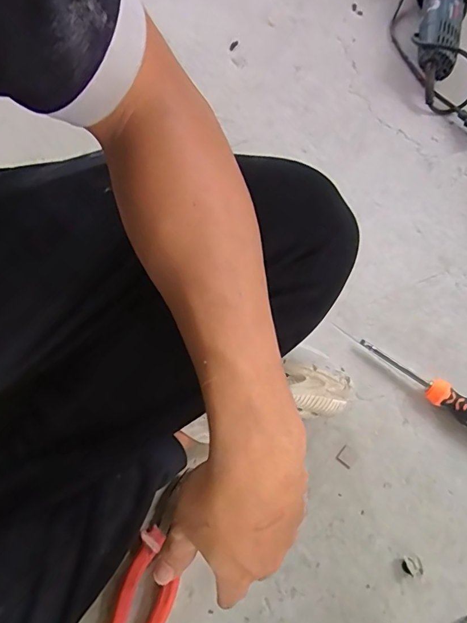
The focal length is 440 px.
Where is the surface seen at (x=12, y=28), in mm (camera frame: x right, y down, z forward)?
(-103, -132, 220)

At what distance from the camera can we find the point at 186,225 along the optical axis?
0.851ft

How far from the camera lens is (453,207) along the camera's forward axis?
0.573m

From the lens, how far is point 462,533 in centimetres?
42.7

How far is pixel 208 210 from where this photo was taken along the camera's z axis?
26.3cm

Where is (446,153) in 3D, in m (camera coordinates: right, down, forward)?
(0.299, -0.220, 0.608)

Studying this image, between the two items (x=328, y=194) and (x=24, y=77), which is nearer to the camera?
(x=24, y=77)

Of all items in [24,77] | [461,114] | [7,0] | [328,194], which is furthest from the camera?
[461,114]

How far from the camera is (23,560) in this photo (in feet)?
1.074

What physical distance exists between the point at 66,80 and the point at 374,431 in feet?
1.373

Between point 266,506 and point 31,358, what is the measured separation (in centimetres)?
22.3

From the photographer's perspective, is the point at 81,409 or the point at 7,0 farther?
the point at 81,409

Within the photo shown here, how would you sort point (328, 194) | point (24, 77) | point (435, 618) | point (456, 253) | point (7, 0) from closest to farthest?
1. point (7, 0)
2. point (24, 77)
3. point (328, 194)
4. point (435, 618)
5. point (456, 253)

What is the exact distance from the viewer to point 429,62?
62.7cm

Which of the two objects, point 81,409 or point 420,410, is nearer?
point 81,409

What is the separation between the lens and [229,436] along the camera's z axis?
225 mm

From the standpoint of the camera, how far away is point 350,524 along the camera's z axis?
1.444ft

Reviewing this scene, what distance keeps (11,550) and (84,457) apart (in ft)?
0.267

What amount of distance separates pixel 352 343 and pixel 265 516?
1.031 ft

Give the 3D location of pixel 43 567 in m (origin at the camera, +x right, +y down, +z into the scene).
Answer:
(-0.140, 0.191, 0.324)

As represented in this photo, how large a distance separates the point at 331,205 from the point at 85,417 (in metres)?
0.258

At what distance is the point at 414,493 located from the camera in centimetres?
44.4

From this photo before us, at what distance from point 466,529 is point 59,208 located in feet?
1.602
